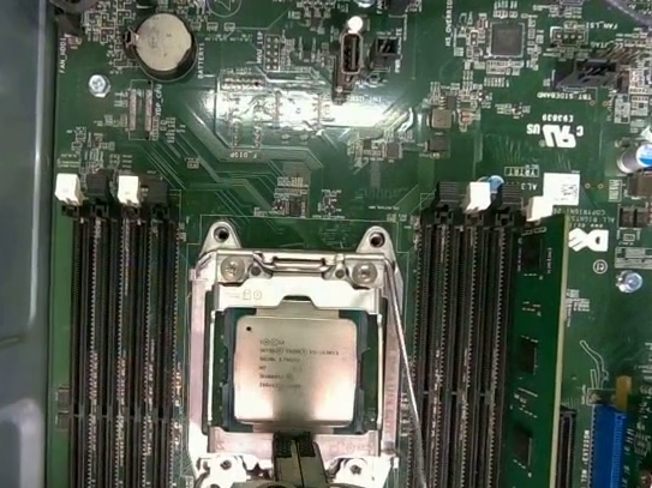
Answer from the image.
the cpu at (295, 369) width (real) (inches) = 1.7
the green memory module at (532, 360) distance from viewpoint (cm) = 15.5
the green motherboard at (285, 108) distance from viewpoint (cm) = 17.2
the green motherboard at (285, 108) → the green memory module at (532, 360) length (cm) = 12.1
